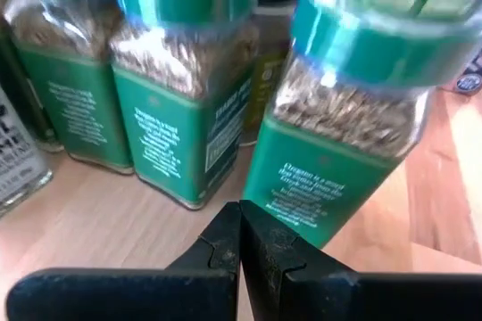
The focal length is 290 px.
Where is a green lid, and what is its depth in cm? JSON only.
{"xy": [382, 49], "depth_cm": 5.9}
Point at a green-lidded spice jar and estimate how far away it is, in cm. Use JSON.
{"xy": [62, 28], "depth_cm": 9.7}
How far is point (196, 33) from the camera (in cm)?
7.8
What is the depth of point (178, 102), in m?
0.093
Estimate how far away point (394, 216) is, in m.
0.205
